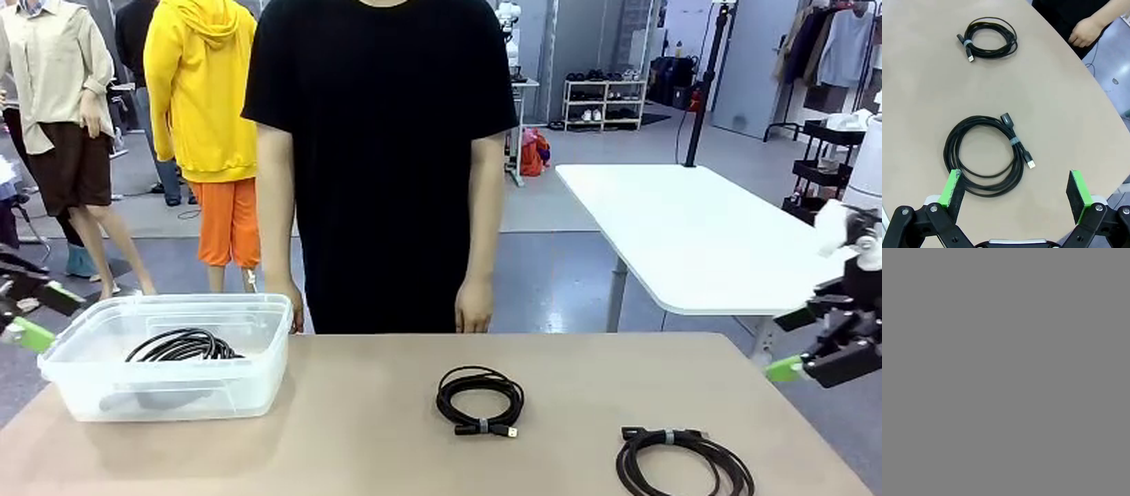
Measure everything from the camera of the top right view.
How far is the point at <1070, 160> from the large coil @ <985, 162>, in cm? 18.1 centimeters
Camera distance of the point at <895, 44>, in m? 0.414 meters
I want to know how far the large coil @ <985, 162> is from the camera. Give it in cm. 35.4 centimeters
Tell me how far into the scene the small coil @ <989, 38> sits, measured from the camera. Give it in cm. 46.0 centimeters
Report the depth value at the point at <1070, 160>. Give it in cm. 38.3 centimeters
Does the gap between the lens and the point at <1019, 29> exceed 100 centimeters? No
